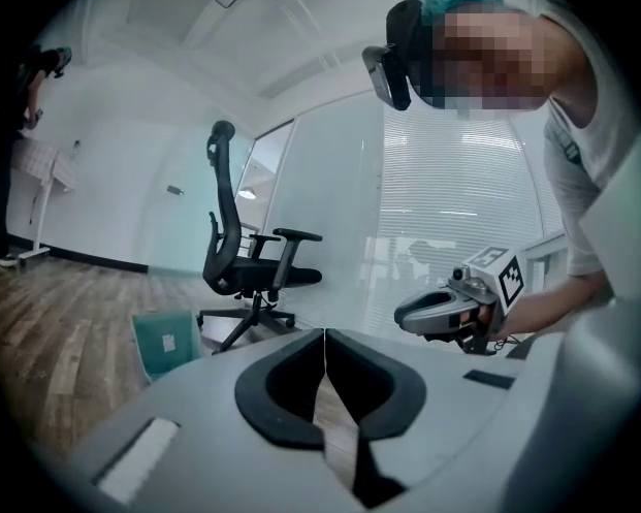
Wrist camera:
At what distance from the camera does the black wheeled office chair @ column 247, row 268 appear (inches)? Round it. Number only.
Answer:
25
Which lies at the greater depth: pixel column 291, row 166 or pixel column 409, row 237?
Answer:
pixel column 291, row 166
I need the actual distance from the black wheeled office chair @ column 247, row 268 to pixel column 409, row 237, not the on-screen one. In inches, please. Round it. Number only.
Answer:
36
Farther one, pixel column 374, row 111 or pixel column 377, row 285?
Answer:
pixel column 374, row 111
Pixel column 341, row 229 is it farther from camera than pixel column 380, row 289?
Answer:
Yes
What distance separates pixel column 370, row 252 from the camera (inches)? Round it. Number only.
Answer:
39
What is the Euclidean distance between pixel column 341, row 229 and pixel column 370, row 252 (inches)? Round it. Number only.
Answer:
11
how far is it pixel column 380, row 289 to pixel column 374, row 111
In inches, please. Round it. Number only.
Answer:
63
